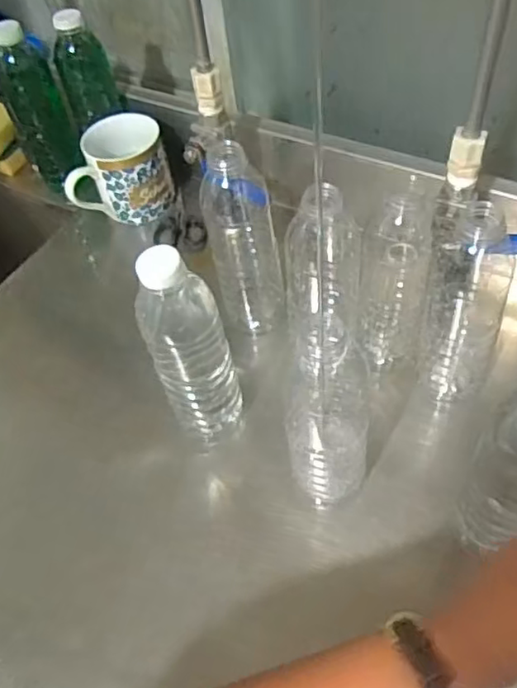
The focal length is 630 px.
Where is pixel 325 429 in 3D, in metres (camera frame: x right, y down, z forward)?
(0.056, 0.071, 0.528)

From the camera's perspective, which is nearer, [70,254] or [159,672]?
[159,672]

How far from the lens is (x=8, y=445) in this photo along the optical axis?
0.641 m

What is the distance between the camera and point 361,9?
2.140ft

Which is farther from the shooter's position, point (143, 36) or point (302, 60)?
point (143, 36)

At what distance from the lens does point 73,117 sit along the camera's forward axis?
0.737 m

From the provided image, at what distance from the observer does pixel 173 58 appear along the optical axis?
0.829 meters

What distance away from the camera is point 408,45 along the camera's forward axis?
2.212 feet

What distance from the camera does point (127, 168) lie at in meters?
0.693

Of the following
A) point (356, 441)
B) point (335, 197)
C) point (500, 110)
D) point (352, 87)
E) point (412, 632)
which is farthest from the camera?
point (352, 87)

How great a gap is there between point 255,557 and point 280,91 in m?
0.533

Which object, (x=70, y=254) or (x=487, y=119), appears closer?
(x=487, y=119)

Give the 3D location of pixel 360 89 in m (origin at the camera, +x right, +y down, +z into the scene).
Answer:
(0.114, -0.285, 0.689)

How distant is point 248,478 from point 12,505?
23.1cm

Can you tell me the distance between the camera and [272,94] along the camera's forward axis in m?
0.756

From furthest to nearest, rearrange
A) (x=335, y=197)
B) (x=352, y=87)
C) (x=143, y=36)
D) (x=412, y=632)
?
(x=143, y=36) → (x=352, y=87) → (x=335, y=197) → (x=412, y=632)

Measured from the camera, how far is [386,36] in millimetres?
668

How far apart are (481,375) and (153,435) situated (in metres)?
0.309

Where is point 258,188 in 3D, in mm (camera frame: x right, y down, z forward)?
(0, -133, 530)

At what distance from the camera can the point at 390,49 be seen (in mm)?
673

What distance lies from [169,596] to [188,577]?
0.020 meters

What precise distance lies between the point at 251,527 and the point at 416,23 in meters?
0.549

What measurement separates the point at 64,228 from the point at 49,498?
319 millimetres
